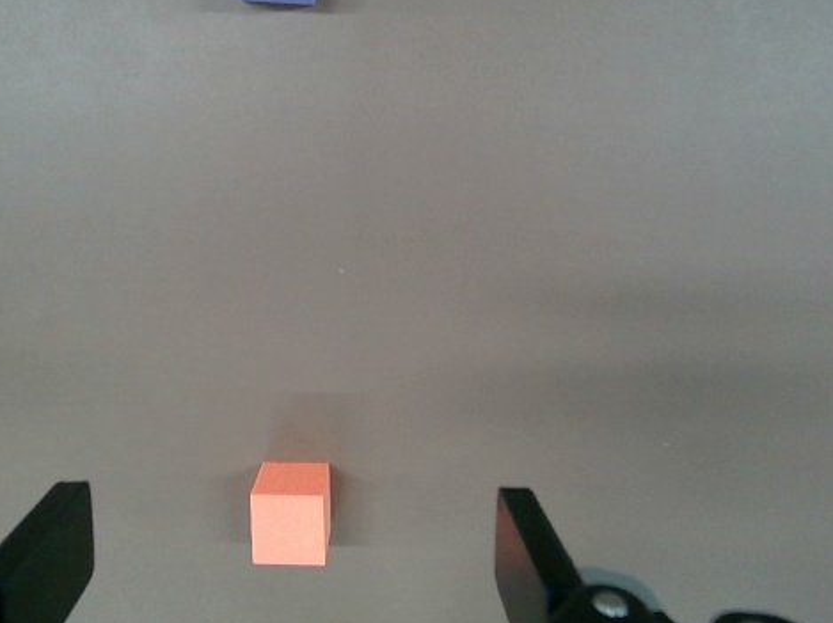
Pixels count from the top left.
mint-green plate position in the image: not in frame
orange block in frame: yes
